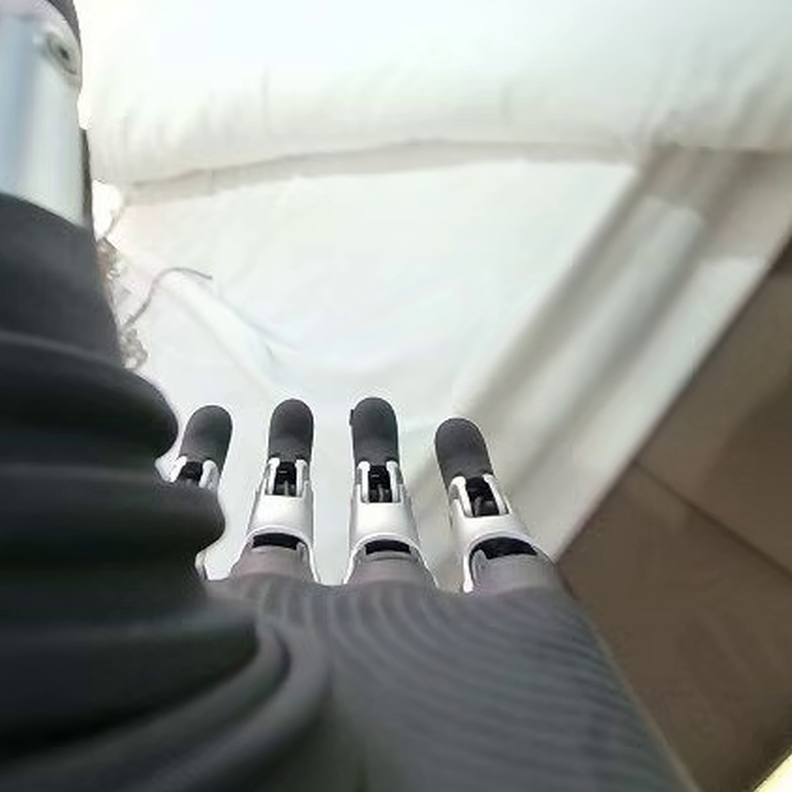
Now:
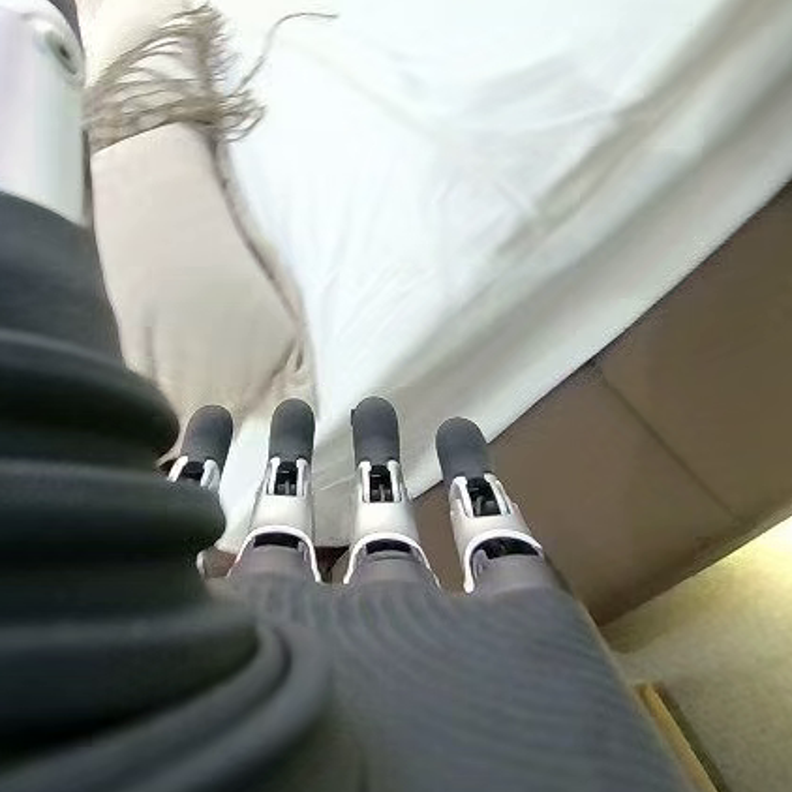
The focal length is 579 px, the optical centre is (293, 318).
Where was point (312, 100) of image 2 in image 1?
[189, 350]
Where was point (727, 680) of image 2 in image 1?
out of view
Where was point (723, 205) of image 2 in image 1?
[564, 491]
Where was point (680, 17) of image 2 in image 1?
[484, 335]
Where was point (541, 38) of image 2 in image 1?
[377, 331]
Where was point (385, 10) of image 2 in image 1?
[251, 277]
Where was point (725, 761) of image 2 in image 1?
out of view
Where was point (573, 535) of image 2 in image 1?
out of view
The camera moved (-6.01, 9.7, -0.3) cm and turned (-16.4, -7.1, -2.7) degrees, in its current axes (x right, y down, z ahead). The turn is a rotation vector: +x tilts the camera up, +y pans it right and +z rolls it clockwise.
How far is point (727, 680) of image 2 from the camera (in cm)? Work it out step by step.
In image 1: out of view, so can't triangulate
Depth by eye ≈ 53.2 cm
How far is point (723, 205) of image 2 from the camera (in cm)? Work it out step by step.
In image 1: (564, 491)
Lens distortion: too large to triangulate
Depth by eye ≈ 44.0 cm
